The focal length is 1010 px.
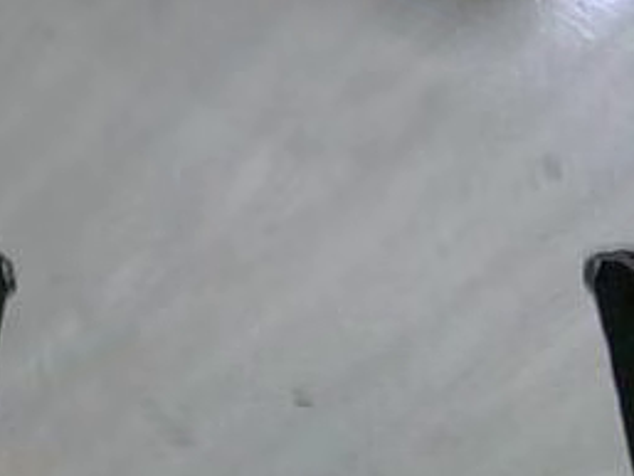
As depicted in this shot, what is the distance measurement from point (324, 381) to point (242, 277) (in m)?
0.080

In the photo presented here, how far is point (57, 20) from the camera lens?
0.513 metres

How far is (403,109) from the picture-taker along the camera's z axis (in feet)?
1.703

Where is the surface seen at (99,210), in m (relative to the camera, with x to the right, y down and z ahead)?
(-0.123, -0.015, 0.563)

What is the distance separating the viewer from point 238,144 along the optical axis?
0.531m

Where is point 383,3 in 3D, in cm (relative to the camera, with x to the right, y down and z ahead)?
(3.3, -11.6, 49.3)

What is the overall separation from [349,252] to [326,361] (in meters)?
0.072

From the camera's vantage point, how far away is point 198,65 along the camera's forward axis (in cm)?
51.4

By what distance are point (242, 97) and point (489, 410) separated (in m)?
0.232

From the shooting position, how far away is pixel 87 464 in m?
0.659

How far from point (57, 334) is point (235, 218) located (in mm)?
146

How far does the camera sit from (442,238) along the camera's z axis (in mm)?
553

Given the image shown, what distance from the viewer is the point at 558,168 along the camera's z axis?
0.532m

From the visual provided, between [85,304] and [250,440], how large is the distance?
13.0cm

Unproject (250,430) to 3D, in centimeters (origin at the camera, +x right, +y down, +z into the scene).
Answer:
(-4.1, 11.4, 62.6)

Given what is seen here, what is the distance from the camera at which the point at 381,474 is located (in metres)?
0.627

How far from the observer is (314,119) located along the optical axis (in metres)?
0.523

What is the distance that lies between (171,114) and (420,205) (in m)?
0.141
